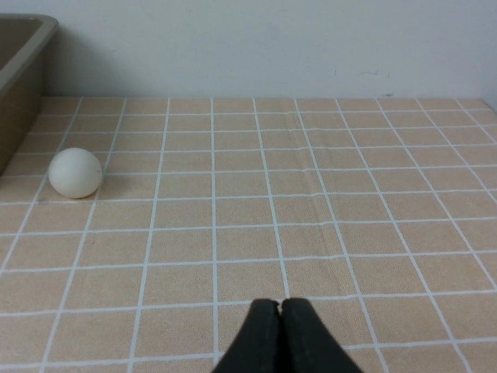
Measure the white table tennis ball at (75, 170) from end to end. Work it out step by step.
True size ≈ 4.0 cm
Endpoints: (75, 148), (75, 198)
Size in the image = 198 - 148 = 50 px
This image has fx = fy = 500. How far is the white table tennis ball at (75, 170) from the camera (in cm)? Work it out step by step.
Distance from the camera = focal length · true size / size in the image = 500 · 4.0 / 50 = 40.0 cm
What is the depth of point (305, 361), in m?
0.085
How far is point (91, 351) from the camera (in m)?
0.293
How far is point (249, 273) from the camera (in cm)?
34.6
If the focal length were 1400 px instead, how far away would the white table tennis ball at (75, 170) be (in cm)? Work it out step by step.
Distance from the camera = focal length · true size / size in the image = 1400 · 4.0 / 50 = 112.0 cm
